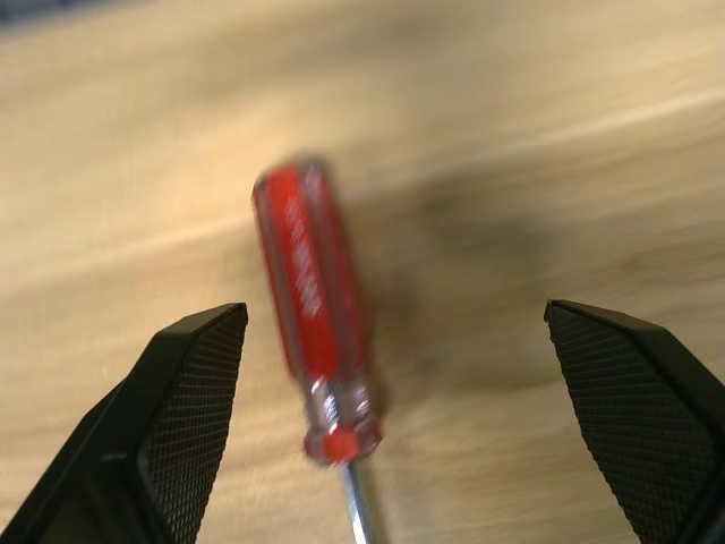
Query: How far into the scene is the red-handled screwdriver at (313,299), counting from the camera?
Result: 0.134 m
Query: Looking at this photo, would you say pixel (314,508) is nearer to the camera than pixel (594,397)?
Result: nope
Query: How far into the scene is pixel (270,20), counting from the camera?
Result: 0.163 m
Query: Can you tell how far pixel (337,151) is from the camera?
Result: 0.153 m
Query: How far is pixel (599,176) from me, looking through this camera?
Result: 0.139 m
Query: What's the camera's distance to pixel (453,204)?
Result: 0.144 m
